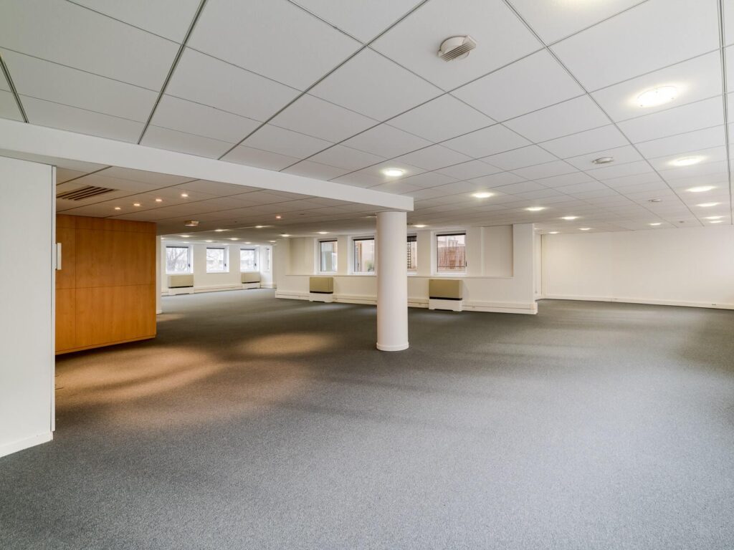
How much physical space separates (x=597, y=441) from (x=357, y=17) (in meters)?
3.48

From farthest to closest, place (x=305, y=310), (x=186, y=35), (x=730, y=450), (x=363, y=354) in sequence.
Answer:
(x=305, y=310), (x=363, y=354), (x=730, y=450), (x=186, y=35)

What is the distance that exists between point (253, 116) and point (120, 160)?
4.73 feet

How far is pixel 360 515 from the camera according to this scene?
2.15 meters

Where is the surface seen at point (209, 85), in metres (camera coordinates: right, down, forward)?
(-0.96, -1.16, 2.19)

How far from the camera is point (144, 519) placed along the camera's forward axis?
83.2 inches

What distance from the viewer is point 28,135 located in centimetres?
275

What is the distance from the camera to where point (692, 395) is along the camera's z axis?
12.9 ft

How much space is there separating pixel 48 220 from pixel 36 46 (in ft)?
6.11

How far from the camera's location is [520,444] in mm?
2951

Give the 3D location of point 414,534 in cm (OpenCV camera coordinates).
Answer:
(26, 144, 199)

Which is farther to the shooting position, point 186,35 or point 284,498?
point 284,498

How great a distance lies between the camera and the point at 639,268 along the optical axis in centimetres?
1226

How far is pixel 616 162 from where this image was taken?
400 centimetres

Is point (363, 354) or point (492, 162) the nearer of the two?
point (492, 162)

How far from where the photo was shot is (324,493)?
7.70 feet

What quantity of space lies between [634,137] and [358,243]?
1128 centimetres

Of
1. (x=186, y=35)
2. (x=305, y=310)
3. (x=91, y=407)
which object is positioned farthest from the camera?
(x=305, y=310)

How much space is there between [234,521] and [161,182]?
11.0 ft

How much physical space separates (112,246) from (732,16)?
327 inches

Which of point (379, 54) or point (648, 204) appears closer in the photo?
point (379, 54)

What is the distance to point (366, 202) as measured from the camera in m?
5.37

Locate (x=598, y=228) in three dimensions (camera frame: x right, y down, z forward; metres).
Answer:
(7.35, -1.49, 11.41)
